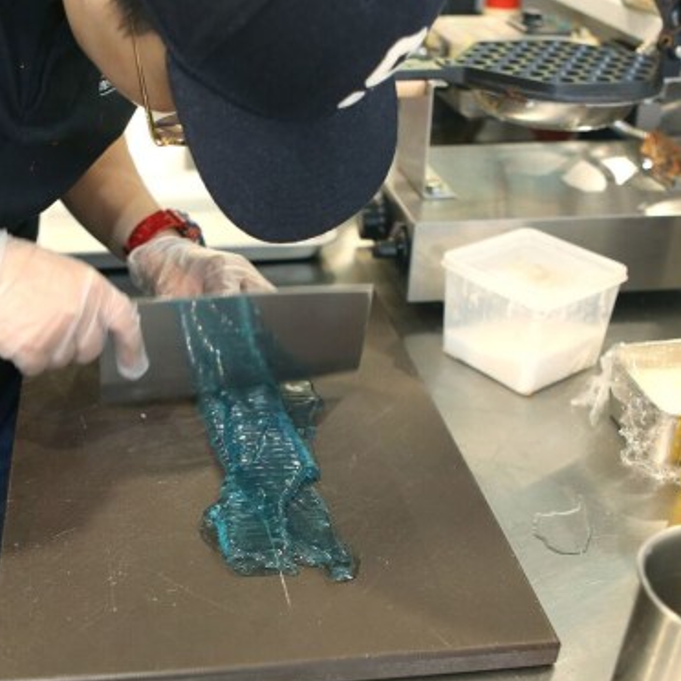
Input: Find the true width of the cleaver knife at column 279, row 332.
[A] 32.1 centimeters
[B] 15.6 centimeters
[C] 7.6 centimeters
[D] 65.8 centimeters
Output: [C] 7.6 centimeters
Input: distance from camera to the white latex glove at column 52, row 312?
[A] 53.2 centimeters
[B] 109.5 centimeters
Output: [B] 109.5 centimeters
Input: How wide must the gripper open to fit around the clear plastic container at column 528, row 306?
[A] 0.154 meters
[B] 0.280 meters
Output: [A] 0.154 meters
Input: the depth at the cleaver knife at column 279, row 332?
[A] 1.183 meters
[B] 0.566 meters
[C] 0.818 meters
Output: [A] 1.183 meters
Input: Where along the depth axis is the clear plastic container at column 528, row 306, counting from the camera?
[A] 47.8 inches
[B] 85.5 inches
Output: [A] 47.8 inches
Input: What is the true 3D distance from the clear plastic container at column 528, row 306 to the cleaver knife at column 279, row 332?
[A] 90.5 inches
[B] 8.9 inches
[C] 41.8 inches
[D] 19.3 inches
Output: [B] 8.9 inches
